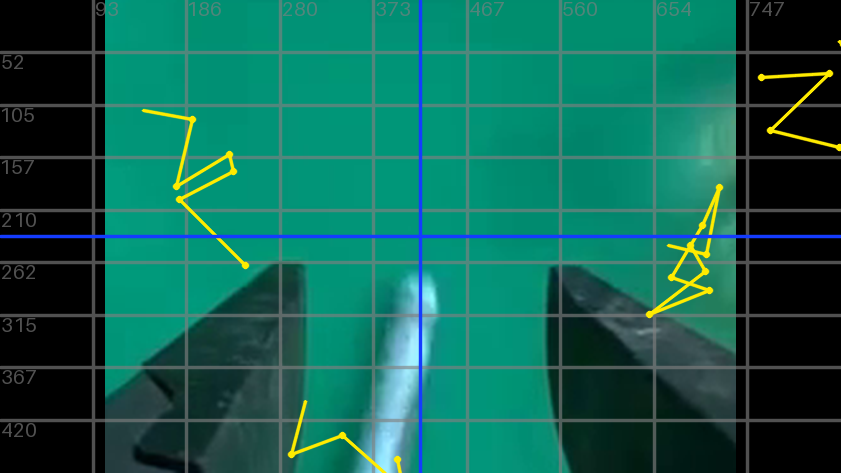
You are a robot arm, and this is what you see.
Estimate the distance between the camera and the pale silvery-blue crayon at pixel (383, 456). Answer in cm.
Around 15.1 centimeters

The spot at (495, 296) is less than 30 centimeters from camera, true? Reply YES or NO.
YES

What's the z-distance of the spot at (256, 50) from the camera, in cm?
Around 21.2 centimeters

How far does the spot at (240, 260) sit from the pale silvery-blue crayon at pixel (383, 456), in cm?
Around 5.2 centimeters

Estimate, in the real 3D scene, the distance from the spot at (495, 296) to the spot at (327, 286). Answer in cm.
Around 3.6 centimeters

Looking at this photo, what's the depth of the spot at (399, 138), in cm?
Around 20.3 centimeters

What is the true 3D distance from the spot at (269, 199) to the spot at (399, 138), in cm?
Around 3.7 centimeters

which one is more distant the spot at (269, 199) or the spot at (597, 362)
The spot at (269, 199)

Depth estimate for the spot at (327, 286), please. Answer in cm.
Around 17.6 centimeters

